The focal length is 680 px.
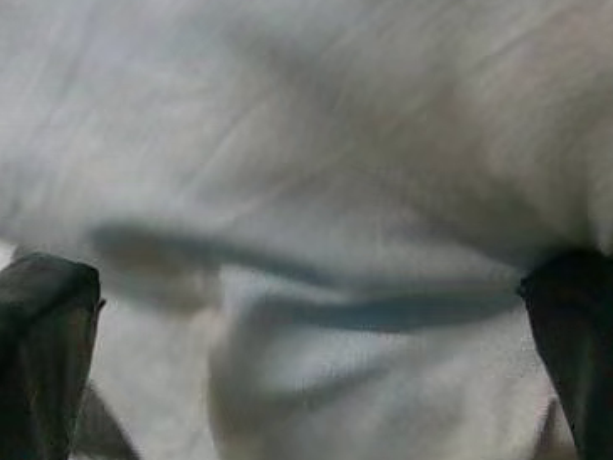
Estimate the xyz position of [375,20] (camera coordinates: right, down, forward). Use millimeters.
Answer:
(7, -21, 71)

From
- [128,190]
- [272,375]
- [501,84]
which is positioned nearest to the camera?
[501,84]

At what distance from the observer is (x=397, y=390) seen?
0.114 m

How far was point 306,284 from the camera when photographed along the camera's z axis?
100 mm

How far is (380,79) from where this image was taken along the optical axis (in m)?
0.074

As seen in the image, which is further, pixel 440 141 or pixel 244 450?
pixel 244 450

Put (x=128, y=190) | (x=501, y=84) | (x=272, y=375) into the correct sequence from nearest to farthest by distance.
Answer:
(x=501, y=84)
(x=128, y=190)
(x=272, y=375)

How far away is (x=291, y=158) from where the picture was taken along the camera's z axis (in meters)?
0.086

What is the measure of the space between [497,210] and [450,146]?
0.013 meters

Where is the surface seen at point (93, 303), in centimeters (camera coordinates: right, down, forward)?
(-2.9, 1.0, 9.1)

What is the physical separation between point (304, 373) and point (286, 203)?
0.131ft

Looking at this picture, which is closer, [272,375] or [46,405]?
[46,405]

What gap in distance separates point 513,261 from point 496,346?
1.9 cm

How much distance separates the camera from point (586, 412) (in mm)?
86

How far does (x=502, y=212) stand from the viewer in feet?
0.287

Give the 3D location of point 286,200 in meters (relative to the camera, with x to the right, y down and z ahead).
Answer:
(-0.002, -0.004, 0.088)

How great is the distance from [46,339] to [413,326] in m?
0.057

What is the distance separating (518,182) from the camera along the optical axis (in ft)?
0.274

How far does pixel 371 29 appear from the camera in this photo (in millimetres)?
71

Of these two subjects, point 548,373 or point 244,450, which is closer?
point 548,373

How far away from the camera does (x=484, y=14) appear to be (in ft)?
0.224
